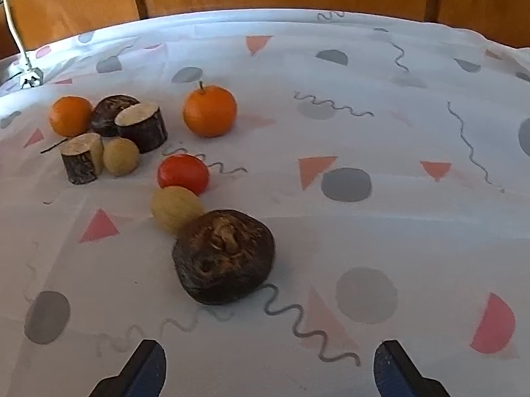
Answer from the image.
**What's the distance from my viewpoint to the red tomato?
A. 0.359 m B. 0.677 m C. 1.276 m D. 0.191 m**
D

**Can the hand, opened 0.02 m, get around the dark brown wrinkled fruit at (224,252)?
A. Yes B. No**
B

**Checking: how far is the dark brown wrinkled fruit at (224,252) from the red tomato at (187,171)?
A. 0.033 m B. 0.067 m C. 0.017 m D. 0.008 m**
B

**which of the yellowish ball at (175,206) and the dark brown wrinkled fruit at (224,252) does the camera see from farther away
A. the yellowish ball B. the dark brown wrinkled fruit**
A

